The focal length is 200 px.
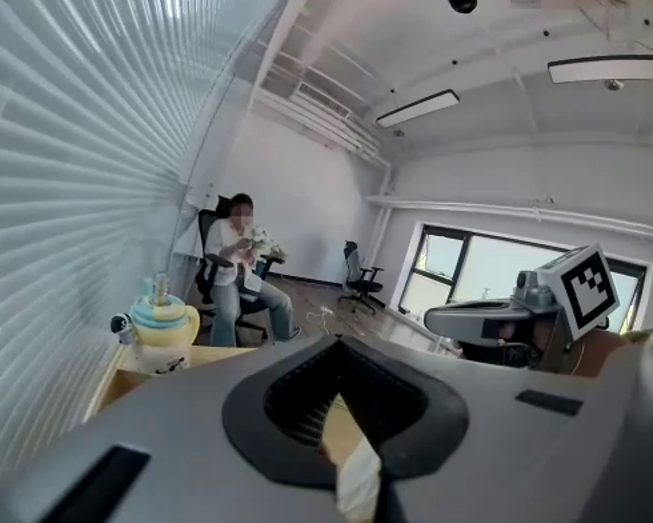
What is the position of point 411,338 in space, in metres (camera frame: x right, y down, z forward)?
(1.285, 1.207, 2.886)

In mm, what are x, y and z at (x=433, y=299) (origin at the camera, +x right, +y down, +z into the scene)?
(1910, 716, 3323)

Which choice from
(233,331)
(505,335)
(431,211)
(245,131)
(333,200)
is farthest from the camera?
(333,200)

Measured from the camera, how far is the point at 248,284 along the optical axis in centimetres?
149.8

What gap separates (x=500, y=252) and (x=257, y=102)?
14.963 ft

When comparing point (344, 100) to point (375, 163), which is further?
point (375, 163)

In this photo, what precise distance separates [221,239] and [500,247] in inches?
141.18

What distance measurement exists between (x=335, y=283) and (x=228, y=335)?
323.9 centimetres

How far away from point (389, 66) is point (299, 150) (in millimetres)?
2022

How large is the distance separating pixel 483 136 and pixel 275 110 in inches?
137.83

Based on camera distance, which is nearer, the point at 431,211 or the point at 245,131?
the point at 245,131

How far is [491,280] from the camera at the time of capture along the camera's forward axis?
2533 millimetres

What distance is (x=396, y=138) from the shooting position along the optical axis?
3402 mm

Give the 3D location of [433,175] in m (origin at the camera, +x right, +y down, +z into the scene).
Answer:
(1.993, -1.574, 3.213)

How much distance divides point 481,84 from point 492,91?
0.159 meters

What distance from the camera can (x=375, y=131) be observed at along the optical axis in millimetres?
3272

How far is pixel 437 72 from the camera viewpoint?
169.1cm

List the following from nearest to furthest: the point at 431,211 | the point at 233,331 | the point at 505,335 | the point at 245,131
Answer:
the point at 505,335, the point at 233,331, the point at 245,131, the point at 431,211

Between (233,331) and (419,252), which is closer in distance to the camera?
(233,331)

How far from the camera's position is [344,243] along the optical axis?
4154 mm

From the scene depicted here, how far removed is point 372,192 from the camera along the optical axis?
13.699ft

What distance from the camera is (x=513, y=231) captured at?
2.179 metres

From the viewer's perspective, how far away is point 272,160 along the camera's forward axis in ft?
10.229
